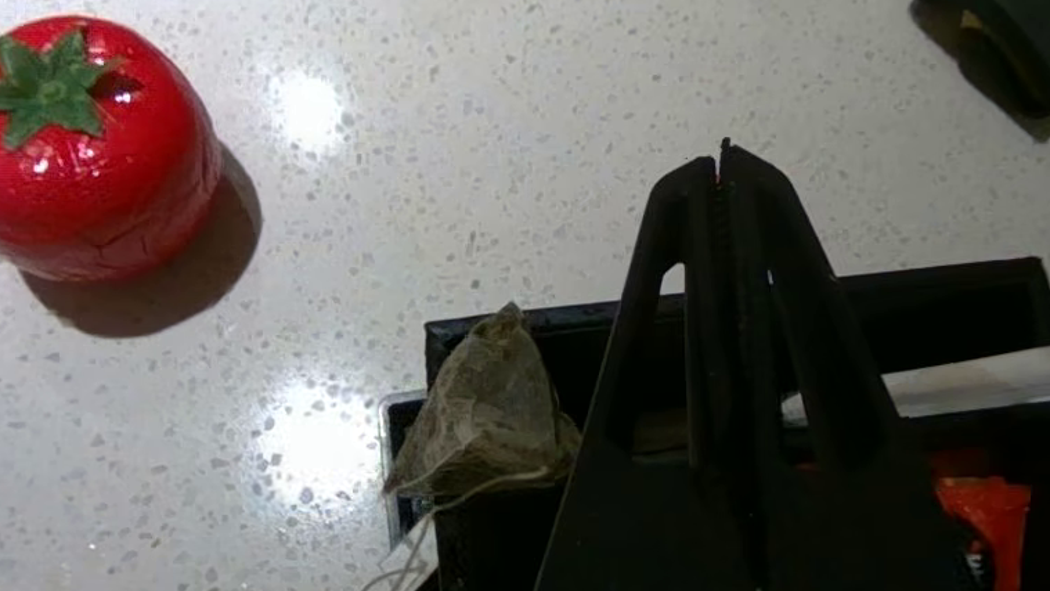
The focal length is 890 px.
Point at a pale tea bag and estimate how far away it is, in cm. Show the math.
Location: (484, 402)
Edge pixels: (393, 459), (552, 384)
Span in the image = √((552 − 393)² + (459 − 384)²) = 176 px
Actual span ≈ 3.9 cm
Depth = focal length × actual span ÷ span in the image = 890 × 3.9 ÷ 176 = 19.7 cm
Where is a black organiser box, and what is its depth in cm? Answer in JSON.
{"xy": [1003, 298], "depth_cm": 24.0}
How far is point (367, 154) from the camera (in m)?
0.330
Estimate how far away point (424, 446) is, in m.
0.189
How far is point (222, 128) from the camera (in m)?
0.328
